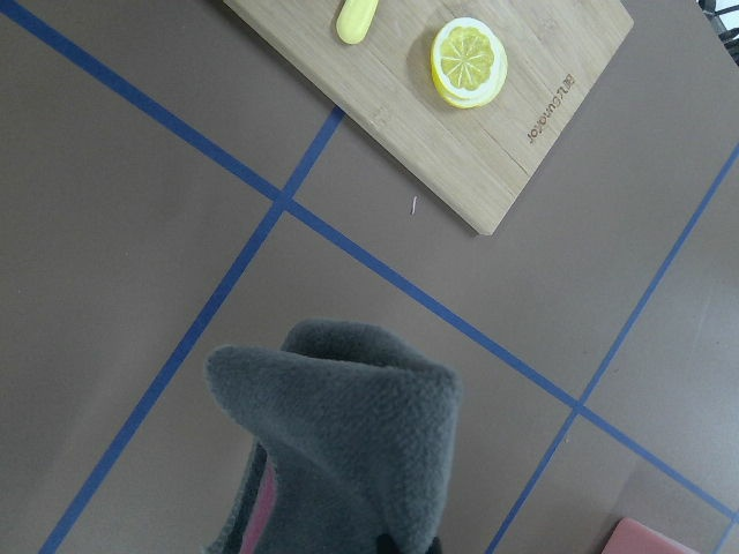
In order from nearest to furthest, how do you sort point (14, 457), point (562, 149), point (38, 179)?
point (38, 179) < point (14, 457) < point (562, 149)

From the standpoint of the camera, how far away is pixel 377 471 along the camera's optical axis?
5.32 inches

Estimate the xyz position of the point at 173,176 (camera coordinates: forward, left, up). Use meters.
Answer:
(0.369, 0.135, 0.072)

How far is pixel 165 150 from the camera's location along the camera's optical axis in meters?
0.364

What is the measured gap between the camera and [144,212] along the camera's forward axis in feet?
1.203

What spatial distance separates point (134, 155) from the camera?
0.357 m

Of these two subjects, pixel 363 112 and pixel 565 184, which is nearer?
pixel 363 112

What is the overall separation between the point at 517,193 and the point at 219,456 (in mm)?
333

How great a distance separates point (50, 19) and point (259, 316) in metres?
0.234

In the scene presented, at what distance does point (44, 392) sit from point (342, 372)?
306mm

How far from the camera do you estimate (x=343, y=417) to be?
14.3 cm

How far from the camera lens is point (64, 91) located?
333 mm

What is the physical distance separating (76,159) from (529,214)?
0.371m

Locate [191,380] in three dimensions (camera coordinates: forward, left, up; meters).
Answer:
(0.403, 0.134, -0.075)

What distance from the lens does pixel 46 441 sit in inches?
14.58

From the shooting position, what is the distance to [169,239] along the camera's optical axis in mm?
376

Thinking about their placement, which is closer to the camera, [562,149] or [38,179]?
[38,179]

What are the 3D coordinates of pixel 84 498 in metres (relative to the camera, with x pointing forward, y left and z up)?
(0.388, 0.207, -0.158)

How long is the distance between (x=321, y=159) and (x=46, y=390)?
252 millimetres

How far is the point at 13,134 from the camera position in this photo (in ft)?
1.072

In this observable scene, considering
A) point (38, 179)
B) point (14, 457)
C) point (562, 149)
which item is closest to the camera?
point (38, 179)

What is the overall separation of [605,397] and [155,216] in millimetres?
499
